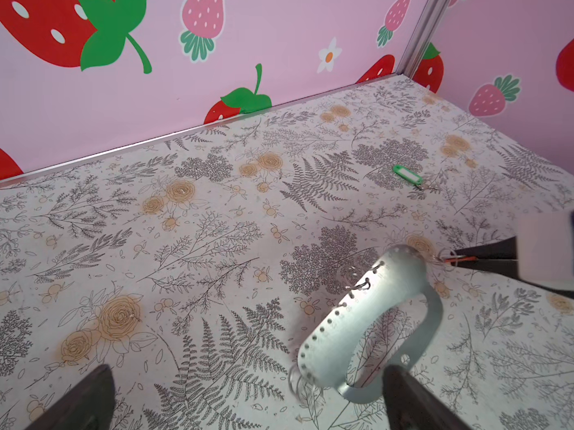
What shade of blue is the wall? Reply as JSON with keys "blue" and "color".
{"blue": false, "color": "pink"}
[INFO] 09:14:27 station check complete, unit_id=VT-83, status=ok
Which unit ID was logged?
VT-83
Please tell me the depth of the spot located at (407, 175) as seen from the camera. [metres] Just the number.
0.469
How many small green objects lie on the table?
There is one small green object on the table.
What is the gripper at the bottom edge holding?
Nothing, its jaws are open
